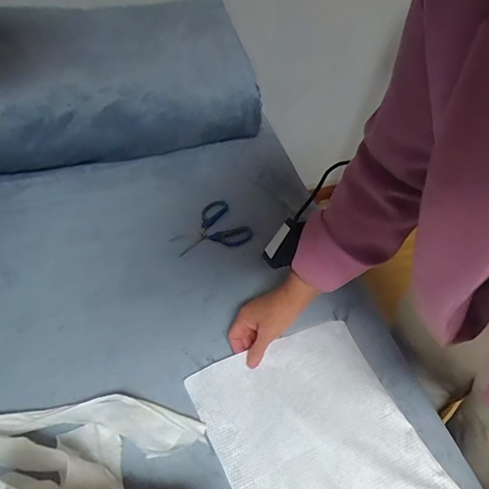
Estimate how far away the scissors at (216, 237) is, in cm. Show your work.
Opposite edges: (179, 255), (228, 210)
Real size parallel to the image plane ~ 12.5 cm
Size in the image = sqrt((228 - 179)**2 + (255 - 210)**2) = 67 px
Focal length ~ 390 px
Depth = focal length * real size / size in the image = 390 * 12.5 / 67 = 72.8 cm
